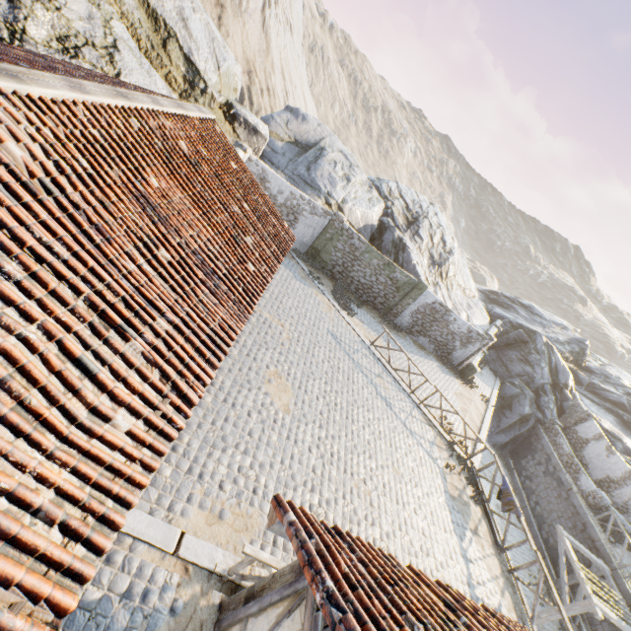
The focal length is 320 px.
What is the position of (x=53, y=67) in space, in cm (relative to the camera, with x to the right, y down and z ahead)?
(-507, -480, 611)

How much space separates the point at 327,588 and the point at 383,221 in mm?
22555

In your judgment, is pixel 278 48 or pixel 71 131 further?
pixel 278 48

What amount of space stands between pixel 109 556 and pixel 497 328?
26.8 meters

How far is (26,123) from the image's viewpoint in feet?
12.5

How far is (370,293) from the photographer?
19.4 metres

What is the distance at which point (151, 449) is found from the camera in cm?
330

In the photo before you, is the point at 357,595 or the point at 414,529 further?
the point at 414,529

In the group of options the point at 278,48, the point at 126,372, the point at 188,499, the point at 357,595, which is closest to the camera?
the point at 357,595

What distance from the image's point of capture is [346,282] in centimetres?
1920

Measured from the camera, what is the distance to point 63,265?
3.42 metres

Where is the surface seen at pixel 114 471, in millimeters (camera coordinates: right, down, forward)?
(-1856, 1445, 2918)

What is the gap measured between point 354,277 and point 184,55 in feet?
42.3

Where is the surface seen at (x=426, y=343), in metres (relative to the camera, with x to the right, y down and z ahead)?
(7.26, 1.84, 20.66)

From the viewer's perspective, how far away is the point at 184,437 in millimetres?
6883

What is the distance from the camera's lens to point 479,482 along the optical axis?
12.8 meters

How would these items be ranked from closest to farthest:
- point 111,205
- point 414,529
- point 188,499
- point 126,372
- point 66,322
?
point 66,322, point 126,372, point 111,205, point 188,499, point 414,529

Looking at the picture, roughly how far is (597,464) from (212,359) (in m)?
27.0

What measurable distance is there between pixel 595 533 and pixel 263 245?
910 inches

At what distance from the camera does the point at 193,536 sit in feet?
18.6

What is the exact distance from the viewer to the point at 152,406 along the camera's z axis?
3561 mm

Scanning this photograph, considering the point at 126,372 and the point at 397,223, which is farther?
the point at 397,223

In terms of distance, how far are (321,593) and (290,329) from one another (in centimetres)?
1025
